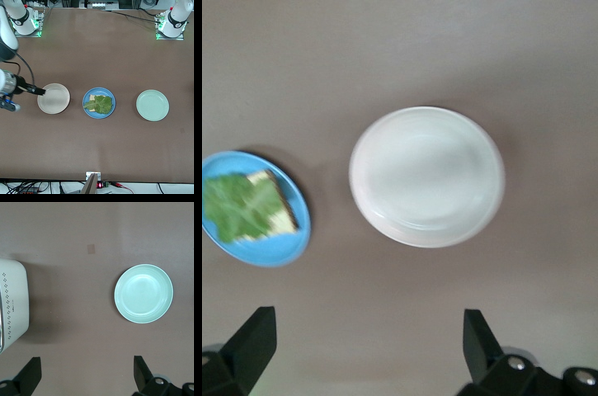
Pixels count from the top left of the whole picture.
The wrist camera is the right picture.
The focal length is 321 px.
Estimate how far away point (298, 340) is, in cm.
62.2
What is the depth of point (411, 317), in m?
0.547
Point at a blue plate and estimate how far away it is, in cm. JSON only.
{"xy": [251, 251], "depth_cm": 53.0}
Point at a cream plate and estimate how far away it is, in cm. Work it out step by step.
Pixel: (426, 177)
Opposite edges: (349, 177), (505, 177)
Apparent size = 505 − 349 = 156 px
Physical size ≈ 20.4 cm
Depth = focal length × physical size / apparent size = 321 × 20.4 / 156 = 42.0 cm
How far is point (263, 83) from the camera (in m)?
0.427
